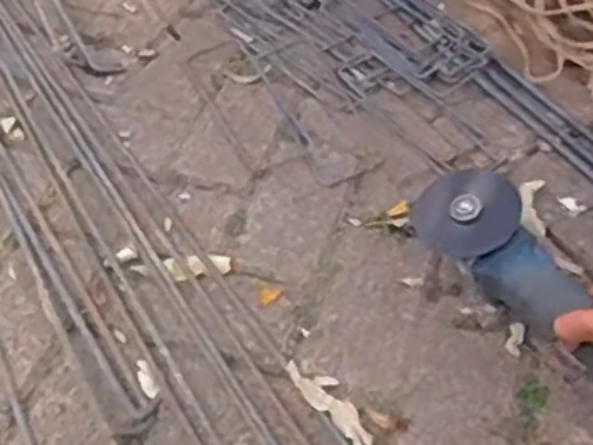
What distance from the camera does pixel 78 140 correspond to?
3.305 ft

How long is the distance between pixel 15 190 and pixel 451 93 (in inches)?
20.57

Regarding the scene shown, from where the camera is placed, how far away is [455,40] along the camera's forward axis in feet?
3.612

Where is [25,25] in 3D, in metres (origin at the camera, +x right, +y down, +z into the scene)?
(-0.357, -0.259, 1.154)

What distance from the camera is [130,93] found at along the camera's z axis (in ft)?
3.517

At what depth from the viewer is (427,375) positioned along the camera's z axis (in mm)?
801

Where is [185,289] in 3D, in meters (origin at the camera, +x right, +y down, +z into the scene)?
(-0.110, 0.066, 0.867)

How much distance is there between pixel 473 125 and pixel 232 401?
0.460m

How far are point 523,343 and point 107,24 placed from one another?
0.703 meters

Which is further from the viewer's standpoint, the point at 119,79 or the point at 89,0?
the point at 89,0

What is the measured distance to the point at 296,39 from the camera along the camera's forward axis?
114.4 cm

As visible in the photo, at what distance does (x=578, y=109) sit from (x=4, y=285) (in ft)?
2.258

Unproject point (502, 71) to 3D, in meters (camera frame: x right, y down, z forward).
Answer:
(0.257, -0.189, 1.093)

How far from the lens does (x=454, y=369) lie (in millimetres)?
805

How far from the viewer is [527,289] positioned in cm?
81.2

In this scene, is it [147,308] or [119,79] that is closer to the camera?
[147,308]

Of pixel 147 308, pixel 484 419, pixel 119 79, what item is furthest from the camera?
pixel 119 79

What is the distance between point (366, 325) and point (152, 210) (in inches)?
10.44

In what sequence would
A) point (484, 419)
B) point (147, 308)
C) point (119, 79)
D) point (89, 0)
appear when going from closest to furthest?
point (484, 419)
point (147, 308)
point (119, 79)
point (89, 0)

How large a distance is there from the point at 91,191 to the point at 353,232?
0.288 meters

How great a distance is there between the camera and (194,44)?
3.707 ft

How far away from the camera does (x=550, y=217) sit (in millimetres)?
931
